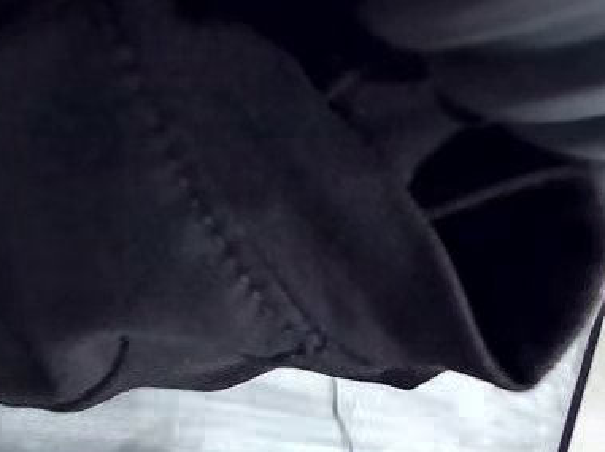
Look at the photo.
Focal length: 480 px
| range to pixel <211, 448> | 85.5 centimetres. |
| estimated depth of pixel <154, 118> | 7.1 centimetres. |
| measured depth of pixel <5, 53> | 7.6 centimetres. |
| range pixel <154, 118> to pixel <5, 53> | 2.6 centimetres. |
